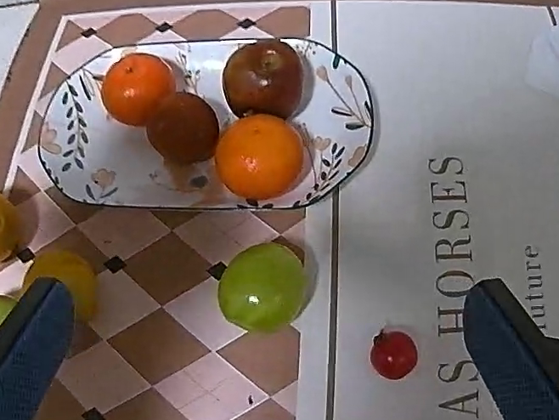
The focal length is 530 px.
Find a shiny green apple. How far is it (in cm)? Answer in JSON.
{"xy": [262, 286], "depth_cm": 32.0}
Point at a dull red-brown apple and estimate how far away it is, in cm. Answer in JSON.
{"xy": [267, 78], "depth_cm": 38.7}
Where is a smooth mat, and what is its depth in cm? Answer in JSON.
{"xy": [186, 378], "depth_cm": 33.9}
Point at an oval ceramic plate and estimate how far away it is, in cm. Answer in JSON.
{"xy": [76, 149], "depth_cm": 43.4}
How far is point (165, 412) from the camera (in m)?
0.33
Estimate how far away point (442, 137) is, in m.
0.41
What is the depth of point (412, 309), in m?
0.35
